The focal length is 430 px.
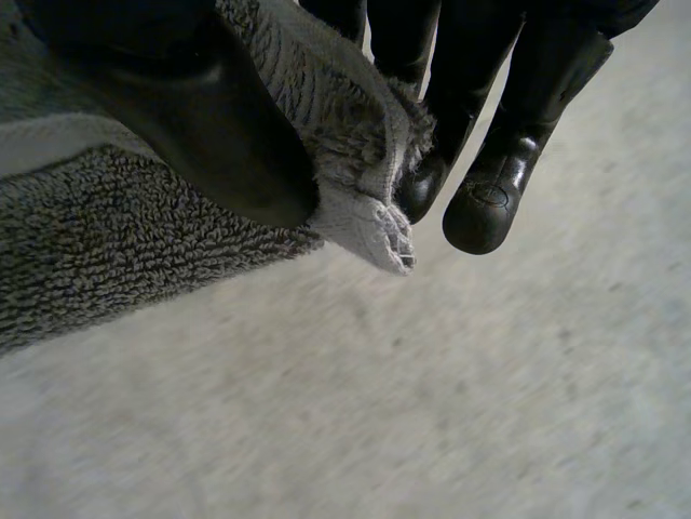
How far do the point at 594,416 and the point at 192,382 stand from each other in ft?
1.87

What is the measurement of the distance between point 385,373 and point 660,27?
0.88m

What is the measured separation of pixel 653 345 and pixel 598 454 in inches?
8.09

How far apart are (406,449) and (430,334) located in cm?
15.1

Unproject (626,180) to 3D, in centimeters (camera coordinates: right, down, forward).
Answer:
(49.9, -13.3, 73.7)

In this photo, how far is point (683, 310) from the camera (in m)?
0.71

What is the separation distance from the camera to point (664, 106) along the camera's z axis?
2.619 ft

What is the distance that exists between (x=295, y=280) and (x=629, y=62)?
76.6 centimetres

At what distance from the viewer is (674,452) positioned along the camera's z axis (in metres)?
0.65

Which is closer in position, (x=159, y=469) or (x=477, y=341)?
(x=159, y=469)

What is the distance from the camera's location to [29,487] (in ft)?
1.48

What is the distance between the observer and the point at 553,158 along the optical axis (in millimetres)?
709

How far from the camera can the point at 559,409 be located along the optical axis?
0.61 m

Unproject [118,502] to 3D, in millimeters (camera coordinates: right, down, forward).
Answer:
(-246, 271, 464)

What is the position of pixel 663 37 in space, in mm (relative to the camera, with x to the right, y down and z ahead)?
(634, -431, 832)

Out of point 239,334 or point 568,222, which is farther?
point 568,222

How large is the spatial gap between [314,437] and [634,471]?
0.48 metres

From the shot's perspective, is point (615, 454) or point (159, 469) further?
point (615, 454)

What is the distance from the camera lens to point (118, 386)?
48.9cm

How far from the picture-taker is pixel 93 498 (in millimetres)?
460

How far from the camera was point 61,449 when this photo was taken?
0.46 meters
